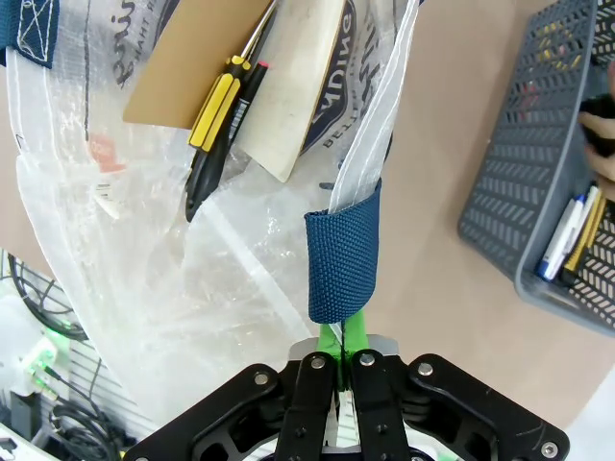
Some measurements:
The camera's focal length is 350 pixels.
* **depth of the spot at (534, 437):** 0.064 metres
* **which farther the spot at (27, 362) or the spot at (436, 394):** The spot at (27, 362)
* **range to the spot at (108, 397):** 0.589 metres
